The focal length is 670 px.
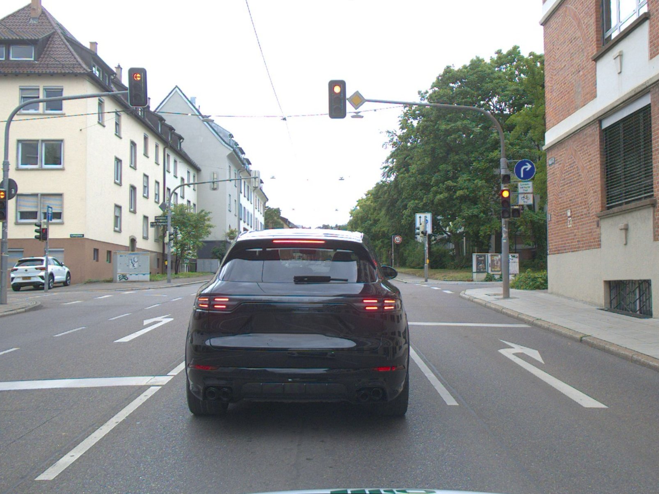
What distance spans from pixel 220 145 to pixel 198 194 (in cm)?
538

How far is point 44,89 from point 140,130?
34.3ft

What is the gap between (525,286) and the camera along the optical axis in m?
22.5

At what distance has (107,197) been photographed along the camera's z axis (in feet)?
133

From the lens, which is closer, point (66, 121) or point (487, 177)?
point (66, 121)

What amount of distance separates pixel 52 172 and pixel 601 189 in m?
30.8

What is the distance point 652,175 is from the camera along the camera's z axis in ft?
45.2

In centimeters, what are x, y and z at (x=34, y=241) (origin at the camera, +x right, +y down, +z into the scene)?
(-1628, -30, 3725)

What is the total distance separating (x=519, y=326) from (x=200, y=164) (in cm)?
5849

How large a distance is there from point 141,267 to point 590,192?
28368 millimetres

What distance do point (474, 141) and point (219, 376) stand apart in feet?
132

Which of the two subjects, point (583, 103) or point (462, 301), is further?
point (462, 301)

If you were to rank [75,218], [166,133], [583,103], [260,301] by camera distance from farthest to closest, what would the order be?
[166,133] > [75,218] > [583,103] > [260,301]

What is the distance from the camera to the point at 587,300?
1684 cm

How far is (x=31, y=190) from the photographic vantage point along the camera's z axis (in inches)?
1470

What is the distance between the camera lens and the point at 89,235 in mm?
37603

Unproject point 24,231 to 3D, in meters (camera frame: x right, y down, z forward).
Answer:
(-16.81, -0.82, 37.21)

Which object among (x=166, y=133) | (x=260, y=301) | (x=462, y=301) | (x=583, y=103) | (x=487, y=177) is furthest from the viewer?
(x=166, y=133)

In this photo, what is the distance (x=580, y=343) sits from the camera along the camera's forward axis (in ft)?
36.0

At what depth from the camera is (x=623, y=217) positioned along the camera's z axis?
14743 mm

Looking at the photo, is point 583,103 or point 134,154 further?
point 134,154

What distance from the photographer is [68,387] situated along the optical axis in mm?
7542

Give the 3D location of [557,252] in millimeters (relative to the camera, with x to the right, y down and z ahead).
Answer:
(6641, 166, 19190)
